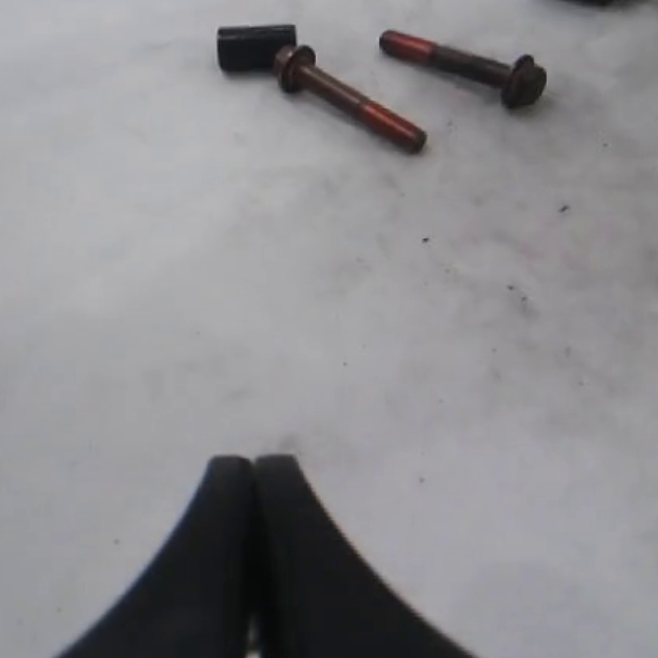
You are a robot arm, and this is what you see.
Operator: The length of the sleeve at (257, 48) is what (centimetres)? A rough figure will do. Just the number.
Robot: 3
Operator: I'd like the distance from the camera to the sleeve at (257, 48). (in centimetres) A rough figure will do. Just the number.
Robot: 33
